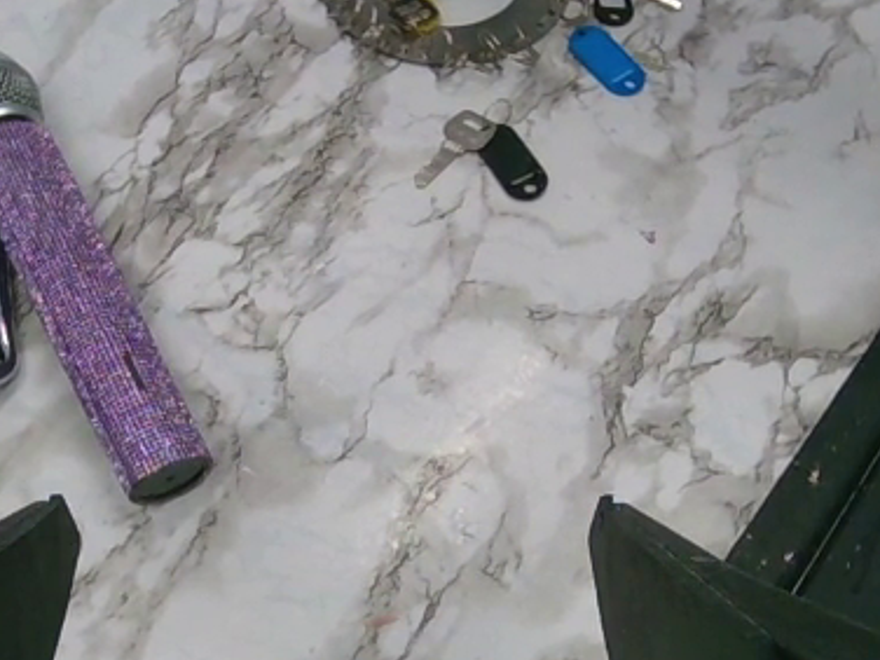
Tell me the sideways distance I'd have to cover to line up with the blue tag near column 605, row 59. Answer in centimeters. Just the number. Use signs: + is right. 13
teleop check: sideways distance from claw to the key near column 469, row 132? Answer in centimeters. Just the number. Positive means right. 6
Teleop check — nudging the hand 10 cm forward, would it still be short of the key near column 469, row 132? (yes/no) yes
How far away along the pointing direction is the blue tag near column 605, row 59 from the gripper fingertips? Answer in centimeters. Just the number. 36
